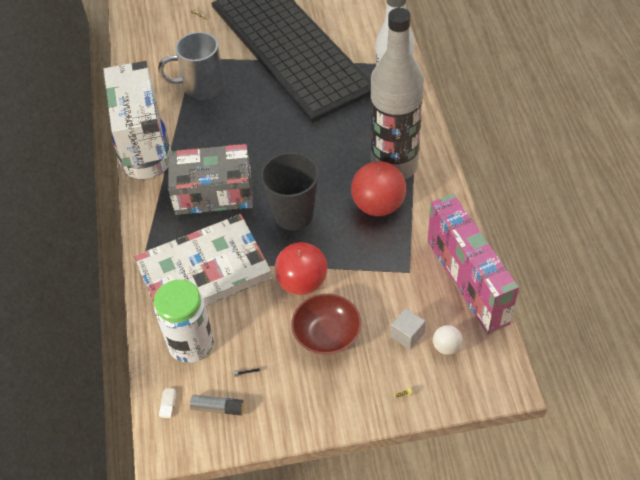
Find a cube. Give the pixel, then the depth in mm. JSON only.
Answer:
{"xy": [408, 328], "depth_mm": 1246}

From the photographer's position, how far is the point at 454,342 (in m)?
1.231

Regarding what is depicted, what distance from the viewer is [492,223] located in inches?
92.42

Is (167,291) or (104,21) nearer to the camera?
(167,291)

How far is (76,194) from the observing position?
2189 millimetres

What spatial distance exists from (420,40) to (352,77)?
1.272m

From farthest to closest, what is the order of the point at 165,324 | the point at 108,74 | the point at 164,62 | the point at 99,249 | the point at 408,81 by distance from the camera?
the point at 99,249 → the point at 164,62 → the point at 108,74 → the point at 408,81 → the point at 165,324

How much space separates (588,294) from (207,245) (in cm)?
118.4

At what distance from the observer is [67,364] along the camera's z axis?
5.899 ft

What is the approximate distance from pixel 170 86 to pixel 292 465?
877 millimetres

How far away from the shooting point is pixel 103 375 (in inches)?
84.20

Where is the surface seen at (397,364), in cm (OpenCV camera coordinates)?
(10.6, 17.1, 125.3)

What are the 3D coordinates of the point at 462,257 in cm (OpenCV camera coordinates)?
(19.5, 2.4, 125.5)

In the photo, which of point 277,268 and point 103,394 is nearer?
point 277,268

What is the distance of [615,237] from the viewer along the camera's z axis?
2.305 m

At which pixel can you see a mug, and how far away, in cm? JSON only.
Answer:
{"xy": [199, 72], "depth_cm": 151.6}

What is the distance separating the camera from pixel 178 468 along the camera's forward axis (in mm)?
1179

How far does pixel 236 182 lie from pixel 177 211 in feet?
0.369

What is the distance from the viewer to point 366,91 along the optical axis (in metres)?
1.544
